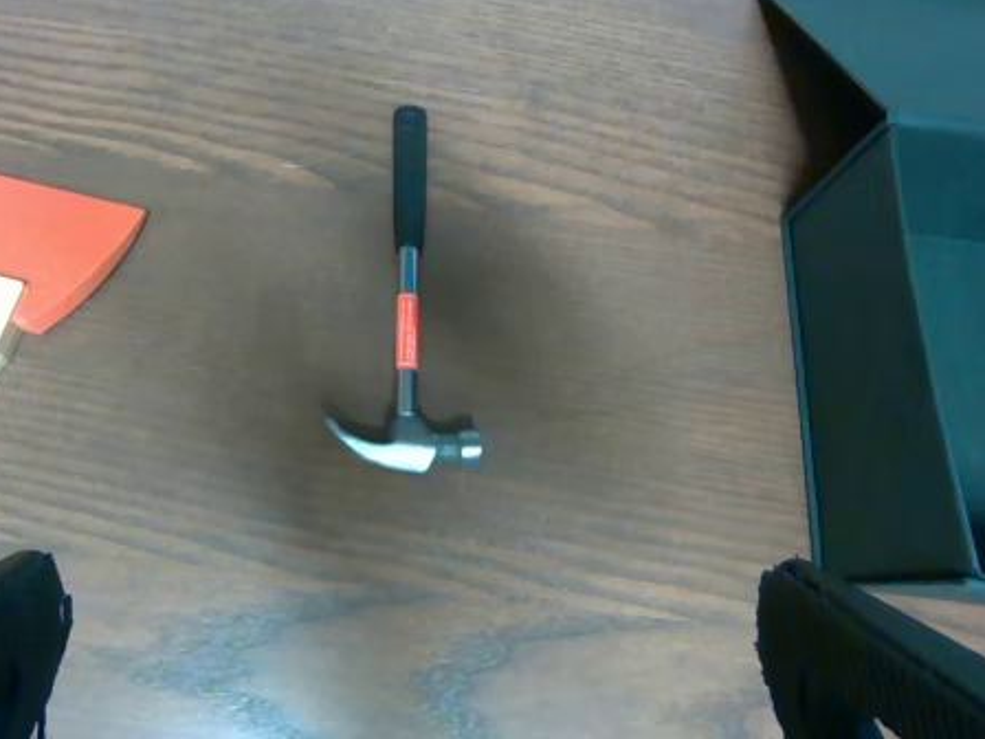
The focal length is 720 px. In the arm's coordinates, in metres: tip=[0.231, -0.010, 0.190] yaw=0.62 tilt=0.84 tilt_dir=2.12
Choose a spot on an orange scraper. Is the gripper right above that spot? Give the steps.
Orange scraper: pixel (25, 243)
Spot straight below the gripper: (370, 617)
Offset right in the image ≈ -0.160 m
Offset up in the image ≈ 0.153 m
Image right, in the arm's axes = (cos(yaw), sin(yaw)) = (cos(0.62), sin(0.62)) = (0.814, 0.581)
Image up, in the arm's axes = (-sin(yaw), cos(yaw)) = (-0.581, 0.814)
Move = offset right × image right + offset up × image up = -0.160 × (0.814, 0.581) + 0.153 × (-0.581, 0.814) = (-0.219, 0.032) m
New position = tip + move = (0.231, -0.010) + (-0.219, 0.032) = (0.012, 0.022) m
Distance to move = √((-0.219)² + 0.032²) = 0.221 m
Lined up (within 0.02 m)? 0.221 ≥ 0.02, so no
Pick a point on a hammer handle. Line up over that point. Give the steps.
Hammer handle: pixel (412, 119)
Spot straight below the gripper: (370, 617)
Offset right in the image ≈ 0.012 m
Offset up in the image ≈ 0.234 m
Image right, in the arm's axes = (cos(yaw), sin(yaw)) = (cos(0.62), sin(0.62)) = (0.814, 0.581)
Image up, in the arm's axes = (-sin(yaw), cos(yaw)) = (-0.581, 0.814)
Move = offset right × image right + offset up × image up = 0.012 × (0.814, 0.581) + 0.234 × (-0.581, 0.814) = (-0.126, 0.197) m
New position = tip + move = (0.231, -0.010) + (-0.126, 0.197) = (0.105, 0.187) m
Distance to move = √((-0.126)² + 0.197²) = 0.234 m
Lined up before moving (within 0.02 m)? 0.234 ≥ 0.02, so no
